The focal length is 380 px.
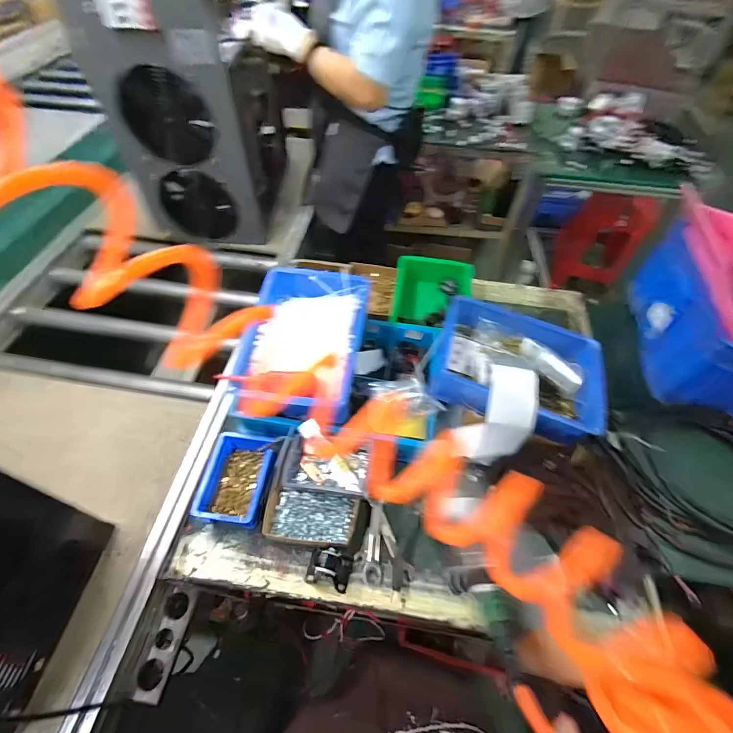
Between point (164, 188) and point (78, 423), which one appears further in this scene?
point (164, 188)

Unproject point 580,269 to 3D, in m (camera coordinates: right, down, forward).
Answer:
(1.238, -0.563, 2.181)

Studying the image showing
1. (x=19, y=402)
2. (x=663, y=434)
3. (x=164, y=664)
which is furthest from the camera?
(x=663, y=434)

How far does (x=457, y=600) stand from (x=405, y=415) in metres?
0.302

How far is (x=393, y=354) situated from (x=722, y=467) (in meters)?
0.671

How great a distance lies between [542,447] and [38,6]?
1.596 m

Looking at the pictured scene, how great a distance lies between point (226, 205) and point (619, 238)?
202.4 centimetres

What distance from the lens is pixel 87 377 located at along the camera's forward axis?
778 mm

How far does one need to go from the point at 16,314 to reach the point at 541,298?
56.15 inches

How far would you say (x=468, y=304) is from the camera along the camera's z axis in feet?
2.476

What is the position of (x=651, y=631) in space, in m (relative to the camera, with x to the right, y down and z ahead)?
(0.437, 0.407, 0.578)

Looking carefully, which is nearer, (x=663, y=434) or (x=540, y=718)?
(x=540, y=718)

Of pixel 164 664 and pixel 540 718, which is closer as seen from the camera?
pixel 540 718

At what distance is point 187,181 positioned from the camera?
3.565 feet

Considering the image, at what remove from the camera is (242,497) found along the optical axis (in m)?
0.656

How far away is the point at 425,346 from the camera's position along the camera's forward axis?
0.804 meters

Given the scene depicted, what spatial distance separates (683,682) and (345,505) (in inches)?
19.14

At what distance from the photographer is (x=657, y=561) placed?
614 millimetres

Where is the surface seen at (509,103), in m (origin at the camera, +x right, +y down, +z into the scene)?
(0.646, -1.189, 1.698)

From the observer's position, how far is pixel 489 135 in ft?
5.187

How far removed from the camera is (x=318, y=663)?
3.379 ft

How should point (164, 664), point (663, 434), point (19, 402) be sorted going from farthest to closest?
point (663, 434)
point (19, 402)
point (164, 664)

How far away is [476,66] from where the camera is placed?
185.9cm
